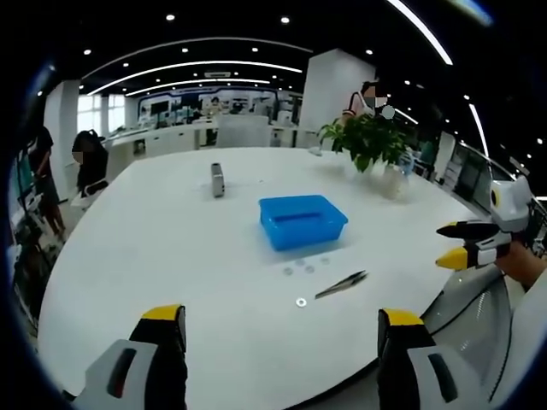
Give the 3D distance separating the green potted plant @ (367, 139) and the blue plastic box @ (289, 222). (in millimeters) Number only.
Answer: 466
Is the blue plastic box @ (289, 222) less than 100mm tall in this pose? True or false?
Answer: true
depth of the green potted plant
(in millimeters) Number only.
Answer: 582
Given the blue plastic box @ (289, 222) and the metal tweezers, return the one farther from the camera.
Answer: blue plastic box
